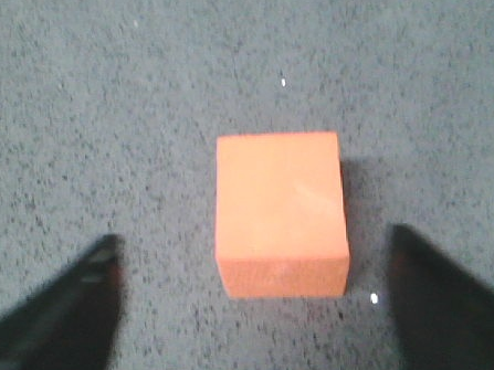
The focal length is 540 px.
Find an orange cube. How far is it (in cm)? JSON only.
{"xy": [280, 220], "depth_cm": 24.1}
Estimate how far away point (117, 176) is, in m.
0.33
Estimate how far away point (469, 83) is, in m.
0.35
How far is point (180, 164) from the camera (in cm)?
33.1
